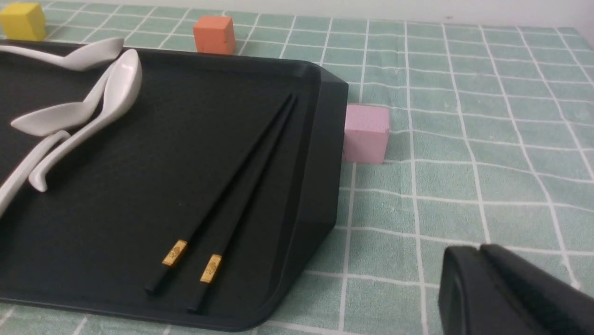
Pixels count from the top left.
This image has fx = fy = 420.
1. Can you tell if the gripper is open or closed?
Not clearly; only its tip shows
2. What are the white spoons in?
The black tray
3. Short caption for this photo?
Black tray with utensils, colored blocks nearby
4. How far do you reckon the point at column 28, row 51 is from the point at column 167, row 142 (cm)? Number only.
20.4
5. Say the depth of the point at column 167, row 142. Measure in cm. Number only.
34.7
